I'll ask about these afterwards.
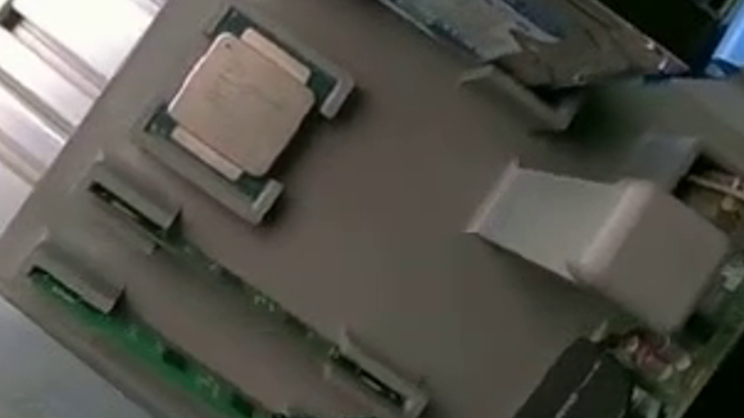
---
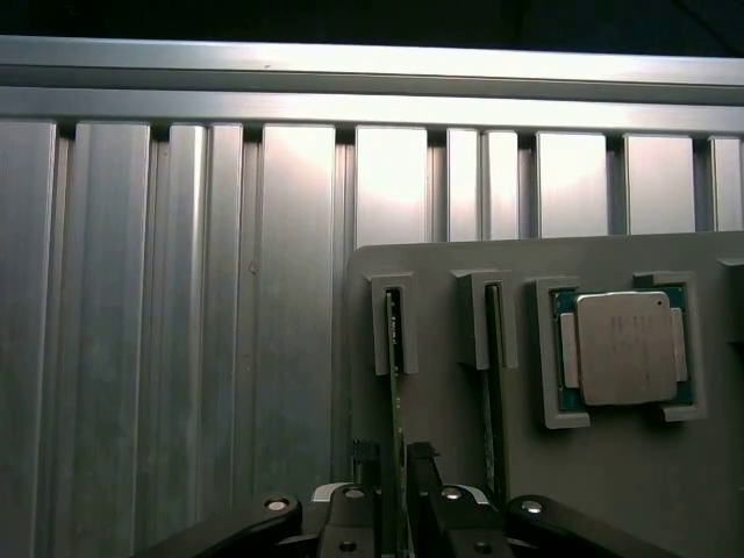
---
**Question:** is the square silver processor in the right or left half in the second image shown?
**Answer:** Right

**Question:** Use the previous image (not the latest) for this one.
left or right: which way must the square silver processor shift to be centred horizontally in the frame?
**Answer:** Right

